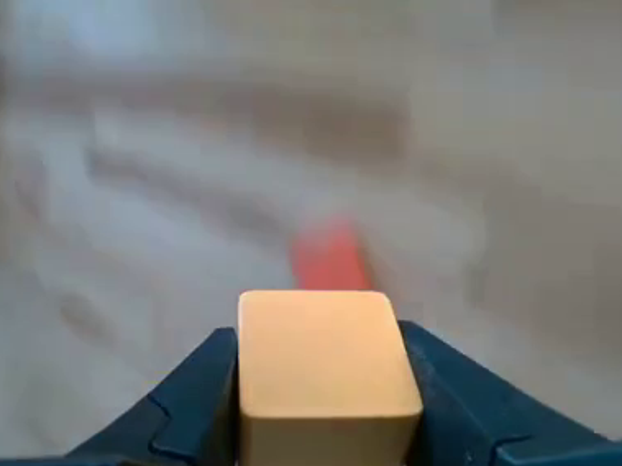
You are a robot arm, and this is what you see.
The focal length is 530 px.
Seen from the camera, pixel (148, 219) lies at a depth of 0.335 m.
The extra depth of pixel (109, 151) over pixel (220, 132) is 0.049 m.
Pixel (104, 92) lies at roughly 0.373 m from the camera.
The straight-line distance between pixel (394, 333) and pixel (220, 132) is 0.240 m.
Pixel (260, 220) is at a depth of 0.291 m.
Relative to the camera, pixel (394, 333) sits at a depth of 0.096 m.
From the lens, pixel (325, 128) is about 0.278 m away.
